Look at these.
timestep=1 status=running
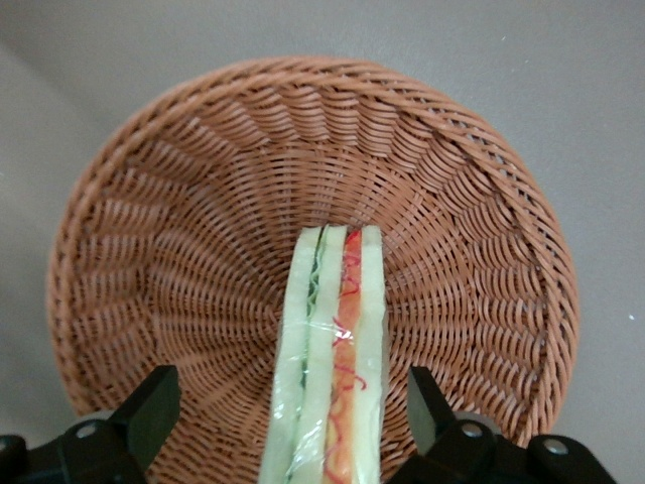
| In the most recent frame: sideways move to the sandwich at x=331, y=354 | right: 1.5 centimeters |
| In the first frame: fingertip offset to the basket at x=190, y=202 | left: 7.3 centimeters, up: 6.6 centimeters and forward: 10.0 centimeters |
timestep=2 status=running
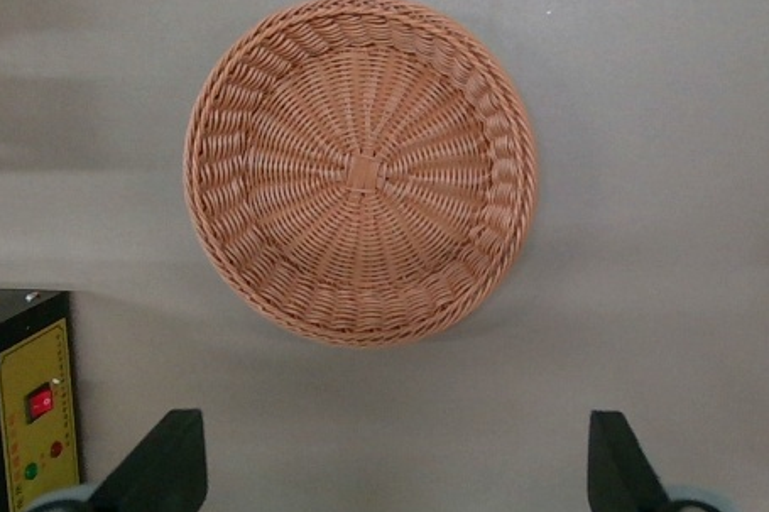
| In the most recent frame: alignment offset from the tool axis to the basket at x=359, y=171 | left: 6.7 centimeters and up: 1.7 centimeters |
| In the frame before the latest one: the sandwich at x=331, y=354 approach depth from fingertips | 2.1 centimeters |
